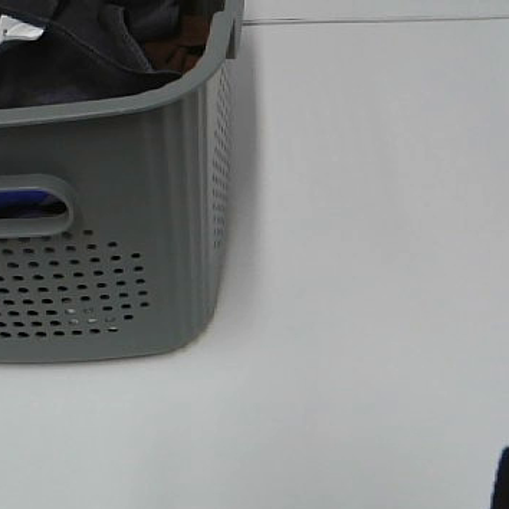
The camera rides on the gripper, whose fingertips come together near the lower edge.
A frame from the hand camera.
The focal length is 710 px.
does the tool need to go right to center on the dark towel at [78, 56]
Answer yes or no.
No
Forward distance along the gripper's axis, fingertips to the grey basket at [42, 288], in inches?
9.9 inches along the approach axis.
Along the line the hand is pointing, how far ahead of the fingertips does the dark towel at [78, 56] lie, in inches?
14.1 inches more.
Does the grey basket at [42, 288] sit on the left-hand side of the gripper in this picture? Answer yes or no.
Yes
